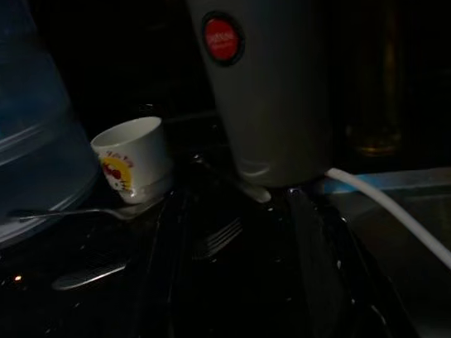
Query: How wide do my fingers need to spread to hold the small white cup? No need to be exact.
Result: 3 inches.
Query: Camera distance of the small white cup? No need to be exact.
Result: 14 inches.
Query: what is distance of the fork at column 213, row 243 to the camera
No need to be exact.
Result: 11 inches.
